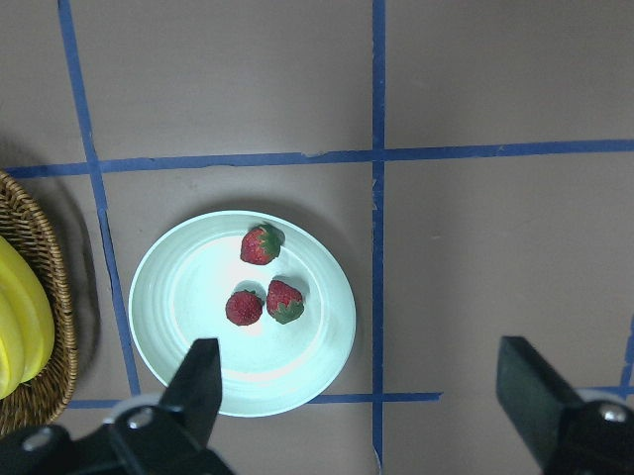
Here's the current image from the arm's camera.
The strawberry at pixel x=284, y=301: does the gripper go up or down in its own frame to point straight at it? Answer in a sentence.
For pointing at the strawberry at pixel x=284, y=301, the required vertical shift in gripper coordinates is down.
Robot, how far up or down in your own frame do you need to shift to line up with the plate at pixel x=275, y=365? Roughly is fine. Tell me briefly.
14 cm down relative to the gripper axis.
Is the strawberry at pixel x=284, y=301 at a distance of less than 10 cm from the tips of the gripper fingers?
no
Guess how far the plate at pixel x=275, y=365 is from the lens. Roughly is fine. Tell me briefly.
Around 44 cm.
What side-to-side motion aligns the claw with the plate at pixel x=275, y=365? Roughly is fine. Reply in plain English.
6 cm left to line up with the plate at pixel x=275, y=365.
